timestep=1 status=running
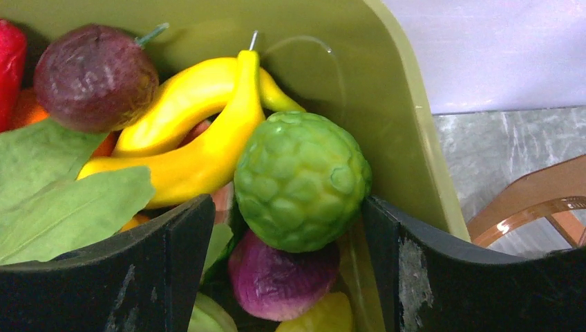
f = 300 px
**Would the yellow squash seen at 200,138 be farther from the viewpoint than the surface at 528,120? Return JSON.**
{"answer": false}

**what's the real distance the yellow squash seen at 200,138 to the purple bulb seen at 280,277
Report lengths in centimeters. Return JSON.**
{"answer_cm": 9}

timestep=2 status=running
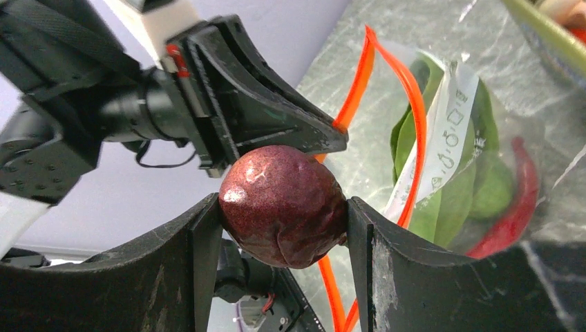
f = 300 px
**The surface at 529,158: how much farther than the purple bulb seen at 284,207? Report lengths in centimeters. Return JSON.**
{"answer_cm": 20}

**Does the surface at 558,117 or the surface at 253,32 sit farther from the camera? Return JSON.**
{"answer": "surface at 253,32"}

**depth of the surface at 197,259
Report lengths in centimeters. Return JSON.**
{"answer_cm": 8}

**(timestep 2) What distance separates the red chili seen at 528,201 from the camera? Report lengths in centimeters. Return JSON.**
{"answer_cm": 30}

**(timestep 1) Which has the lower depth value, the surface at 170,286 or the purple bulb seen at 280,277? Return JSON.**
{"answer": "surface at 170,286"}

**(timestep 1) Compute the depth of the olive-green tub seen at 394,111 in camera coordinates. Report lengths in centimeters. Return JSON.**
{"answer_cm": 14}

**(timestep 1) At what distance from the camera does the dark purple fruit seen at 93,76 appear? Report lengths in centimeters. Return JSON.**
{"answer_cm": 15}

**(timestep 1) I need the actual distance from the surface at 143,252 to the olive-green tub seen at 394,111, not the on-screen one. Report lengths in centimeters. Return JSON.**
{"answer_cm": 12}

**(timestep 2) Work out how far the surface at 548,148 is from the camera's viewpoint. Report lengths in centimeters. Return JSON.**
{"answer_cm": 32}

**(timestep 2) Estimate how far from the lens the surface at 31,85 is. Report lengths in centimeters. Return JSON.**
{"answer_cm": 20}

